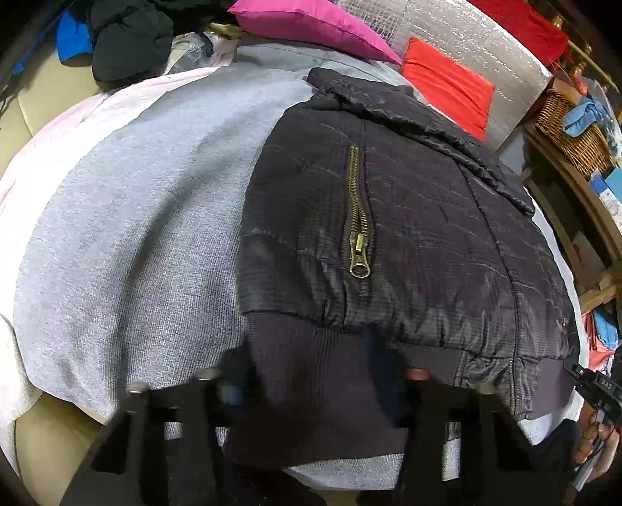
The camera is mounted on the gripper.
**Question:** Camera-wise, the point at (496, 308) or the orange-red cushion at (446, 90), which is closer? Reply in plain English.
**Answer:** The point at (496, 308), it seems.

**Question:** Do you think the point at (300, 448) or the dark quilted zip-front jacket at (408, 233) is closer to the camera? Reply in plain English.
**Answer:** Looks like the point at (300, 448).

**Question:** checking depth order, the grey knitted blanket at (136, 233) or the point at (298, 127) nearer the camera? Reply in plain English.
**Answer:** I'd say the grey knitted blanket at (136, 233).

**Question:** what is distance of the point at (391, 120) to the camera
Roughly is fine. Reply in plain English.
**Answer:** Approximately 10 in.

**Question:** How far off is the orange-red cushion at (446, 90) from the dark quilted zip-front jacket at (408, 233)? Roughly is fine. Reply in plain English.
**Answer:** It's about 31 in.

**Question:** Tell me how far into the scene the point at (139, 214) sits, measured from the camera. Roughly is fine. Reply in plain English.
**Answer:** Depth: 5 in.

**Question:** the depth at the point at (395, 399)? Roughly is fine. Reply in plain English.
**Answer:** It's roughly 3 in from the lens.

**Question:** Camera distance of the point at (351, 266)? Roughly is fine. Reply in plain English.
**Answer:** Roughly 5 in.

